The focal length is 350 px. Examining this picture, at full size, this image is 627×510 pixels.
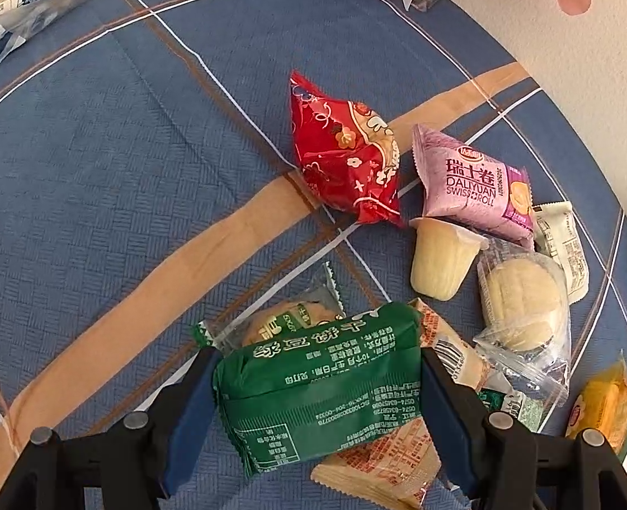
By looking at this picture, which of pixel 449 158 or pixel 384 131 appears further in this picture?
pixel 449 158

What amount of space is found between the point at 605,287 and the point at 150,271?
0.39 meters

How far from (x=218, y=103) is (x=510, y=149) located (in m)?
0.24

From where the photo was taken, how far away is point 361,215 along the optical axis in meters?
0.17

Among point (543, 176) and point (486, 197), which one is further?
point (543, 176)

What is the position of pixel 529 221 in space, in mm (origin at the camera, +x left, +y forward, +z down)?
(-145, 198, -23)

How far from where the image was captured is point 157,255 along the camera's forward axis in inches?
6.16

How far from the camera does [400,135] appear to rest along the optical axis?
0.738 ft

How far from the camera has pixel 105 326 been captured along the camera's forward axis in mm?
139

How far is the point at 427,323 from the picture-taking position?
0.546 ft

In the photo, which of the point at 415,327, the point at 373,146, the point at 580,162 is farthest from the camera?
the point at 580,162

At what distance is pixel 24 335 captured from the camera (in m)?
0.12

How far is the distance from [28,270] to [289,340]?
144mm

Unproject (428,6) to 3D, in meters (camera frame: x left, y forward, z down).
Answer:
(-0.135, 0.311, -0.293)

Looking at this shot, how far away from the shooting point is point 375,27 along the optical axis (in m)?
0.27

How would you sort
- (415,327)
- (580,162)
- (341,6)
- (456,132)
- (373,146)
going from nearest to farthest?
(415,327) → (373,146) → (456,132) → (341,6) → (580,162)

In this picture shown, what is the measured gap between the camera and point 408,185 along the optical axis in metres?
0.21

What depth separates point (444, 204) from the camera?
7.25 inches

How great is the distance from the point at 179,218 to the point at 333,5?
0.825 feet

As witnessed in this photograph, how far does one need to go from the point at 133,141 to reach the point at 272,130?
8.3 cm

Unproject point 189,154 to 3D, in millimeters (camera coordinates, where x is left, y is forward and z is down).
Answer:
(69, 176, -56)

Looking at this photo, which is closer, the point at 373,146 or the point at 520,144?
the point at 373,146

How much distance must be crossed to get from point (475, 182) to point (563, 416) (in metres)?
0.20
